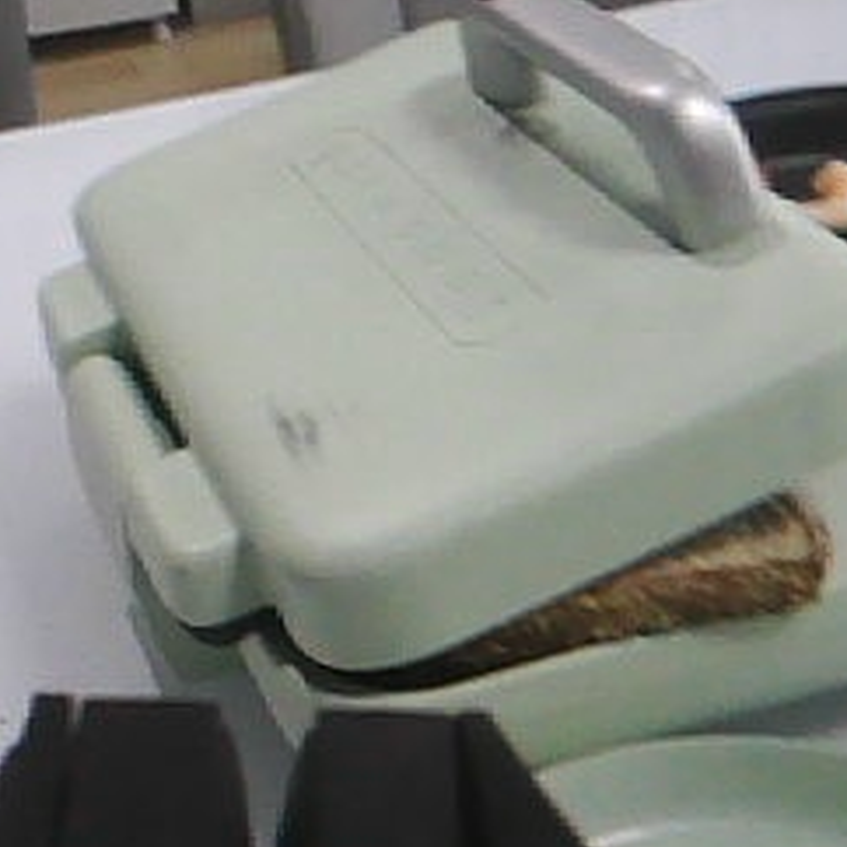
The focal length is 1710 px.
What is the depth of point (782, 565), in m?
0.402
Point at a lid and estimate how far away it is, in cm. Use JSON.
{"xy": [467, 327], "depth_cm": 43.2}
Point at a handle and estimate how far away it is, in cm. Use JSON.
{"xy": [530, 26], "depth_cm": 47.4}
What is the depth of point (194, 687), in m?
0.494
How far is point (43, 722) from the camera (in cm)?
10.9
